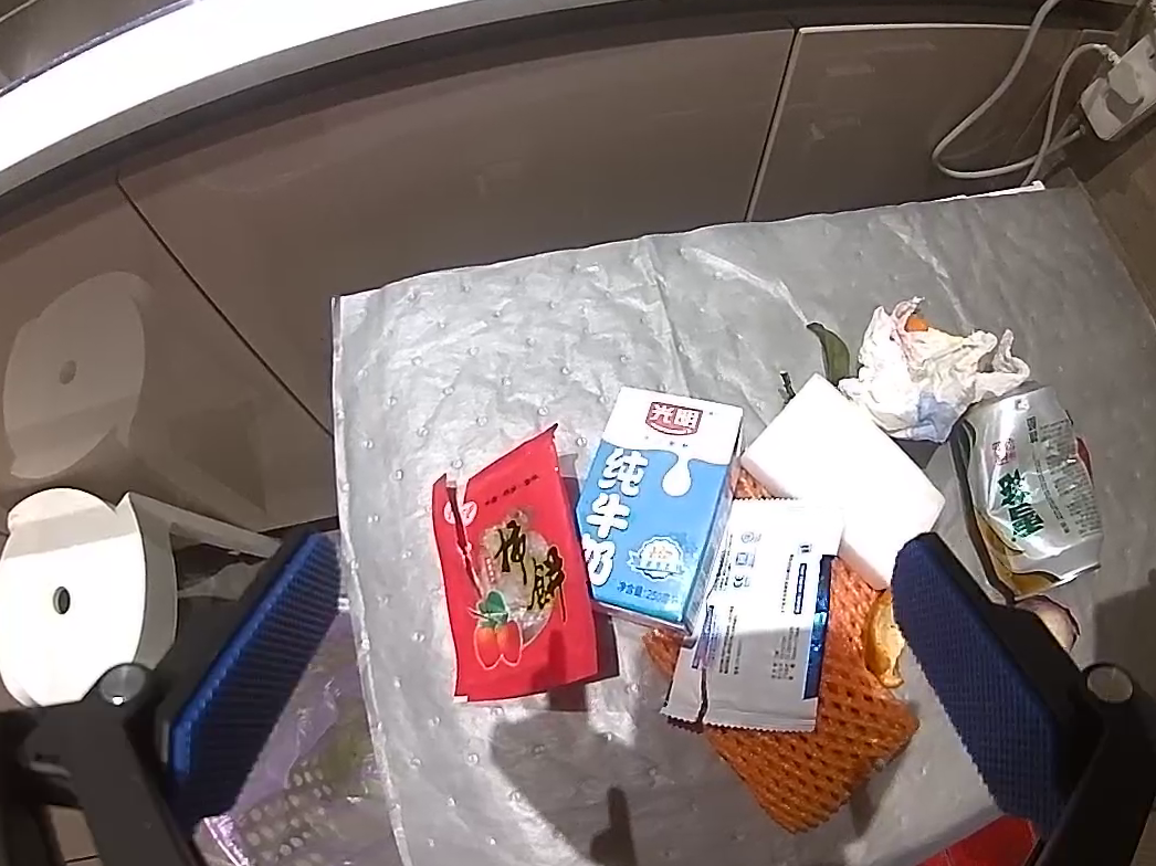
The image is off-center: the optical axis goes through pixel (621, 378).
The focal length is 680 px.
Question: What is the position of the white-blue sachet in inches, measured from the camera along the axes x forward, y left, z up?
Answer: (11.1, -2.7, -4.9)

Question: Assuming the axes x forward, y left, z up, what is the location of the white bin lid in inches relative to the camera?
Answer: (21.9, 24.0, -10.4)

